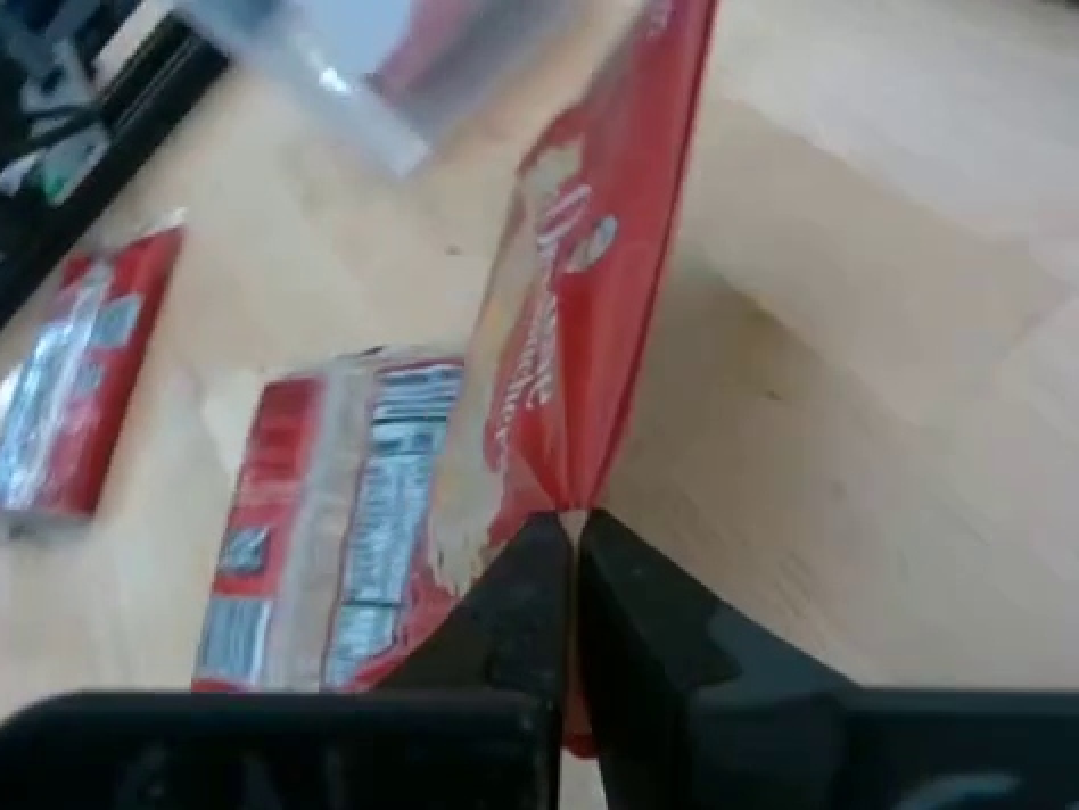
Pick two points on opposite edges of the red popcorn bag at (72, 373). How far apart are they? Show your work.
True span ≈ 15.7 cm
Edge pixels: (23, 530), (112, 251)
Span in pixels = √((112 - 23)² + (530 - 251)²) = 293 px
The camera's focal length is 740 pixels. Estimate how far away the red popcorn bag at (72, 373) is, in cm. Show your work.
Depth = focal length × true span / span in pixels = 740 × 15.7 / 293 = 39.7 cm
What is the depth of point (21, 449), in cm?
38.4
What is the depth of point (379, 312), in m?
0.293
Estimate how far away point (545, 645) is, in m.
0.066
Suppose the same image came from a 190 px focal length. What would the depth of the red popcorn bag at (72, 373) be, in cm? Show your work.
Depth = focal length × true span / span in pixels = 190 × 15.7 / 293 = 10.2 cm
